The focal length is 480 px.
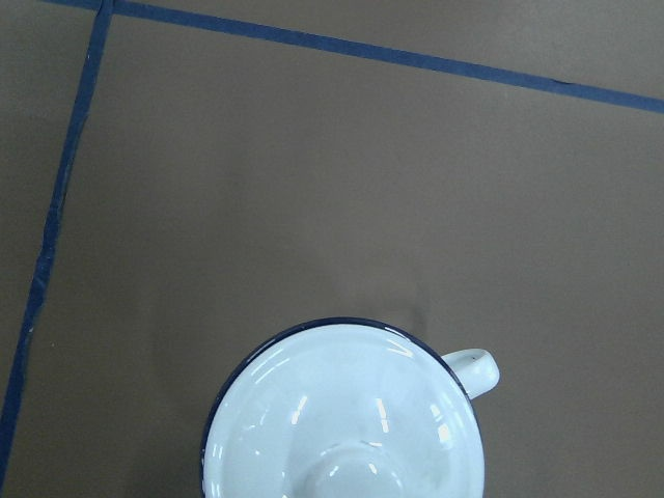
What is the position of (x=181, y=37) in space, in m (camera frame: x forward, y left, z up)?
(0.311, 0.098, 0.138)

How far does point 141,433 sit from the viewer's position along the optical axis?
0.280 meters

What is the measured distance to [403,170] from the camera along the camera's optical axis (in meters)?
0.309

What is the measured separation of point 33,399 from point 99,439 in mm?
44

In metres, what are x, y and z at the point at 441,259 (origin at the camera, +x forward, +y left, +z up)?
(0.304, -0.069, -0.005)

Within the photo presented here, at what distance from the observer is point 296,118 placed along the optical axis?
1.014ft

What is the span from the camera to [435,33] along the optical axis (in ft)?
1.061

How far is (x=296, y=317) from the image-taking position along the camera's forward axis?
294mm

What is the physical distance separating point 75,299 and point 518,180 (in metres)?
0.285

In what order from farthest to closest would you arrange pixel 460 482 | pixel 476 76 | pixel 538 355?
pixel 476 76 > pixel 538 355 > pixel 460 482

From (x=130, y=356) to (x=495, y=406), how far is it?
222 millimetres

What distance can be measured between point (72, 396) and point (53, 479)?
1.85 inches

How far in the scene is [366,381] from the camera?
0.611 feet

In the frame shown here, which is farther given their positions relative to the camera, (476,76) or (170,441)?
(476,76)

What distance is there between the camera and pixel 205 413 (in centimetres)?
28.3

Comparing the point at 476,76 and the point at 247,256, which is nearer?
the point at 247,256

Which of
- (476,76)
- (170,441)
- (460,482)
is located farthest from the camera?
(476,76)

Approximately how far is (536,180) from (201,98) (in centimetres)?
22.2

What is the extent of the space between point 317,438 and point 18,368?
0.202 m

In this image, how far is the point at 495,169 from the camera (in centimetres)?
31.4

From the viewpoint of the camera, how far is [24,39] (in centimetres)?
30.4

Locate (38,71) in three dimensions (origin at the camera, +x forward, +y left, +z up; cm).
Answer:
(30.2, 18.5, 11.4)

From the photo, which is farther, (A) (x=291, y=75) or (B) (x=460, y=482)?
(A) (x=291, y=75)
